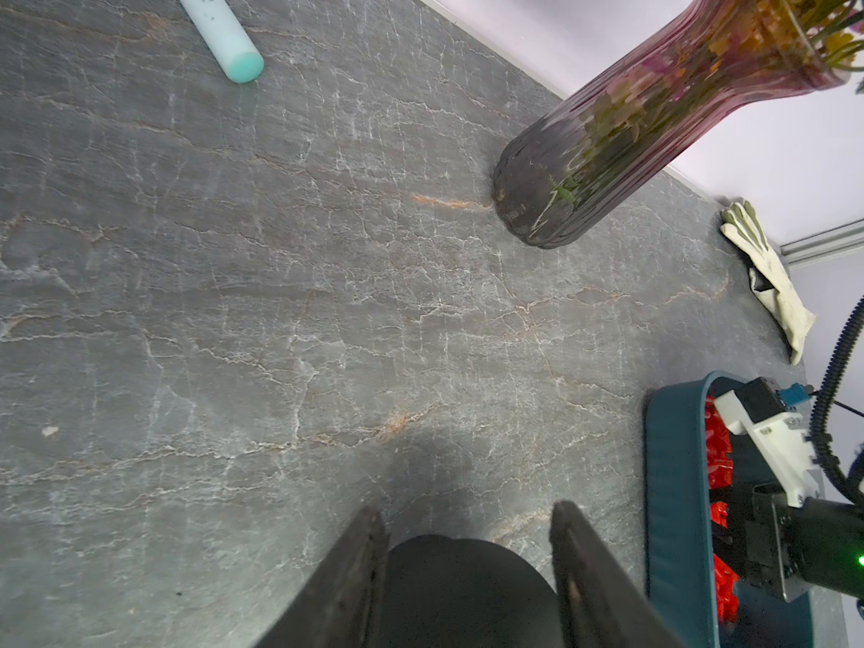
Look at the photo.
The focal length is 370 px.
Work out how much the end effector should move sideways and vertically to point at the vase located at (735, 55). 14.0 cm to the right, 11.7 cm up
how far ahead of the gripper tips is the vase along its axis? Approx. 16.1 cm
